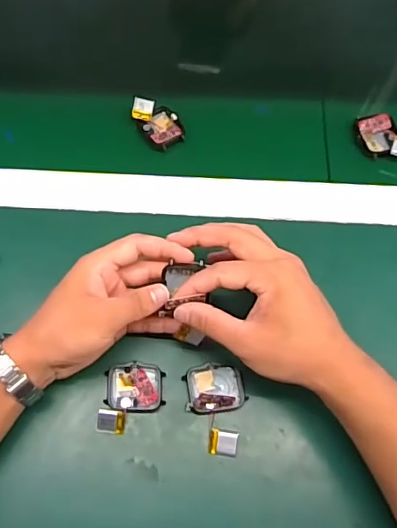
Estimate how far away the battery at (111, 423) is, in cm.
39.8
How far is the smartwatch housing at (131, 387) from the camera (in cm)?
40.7
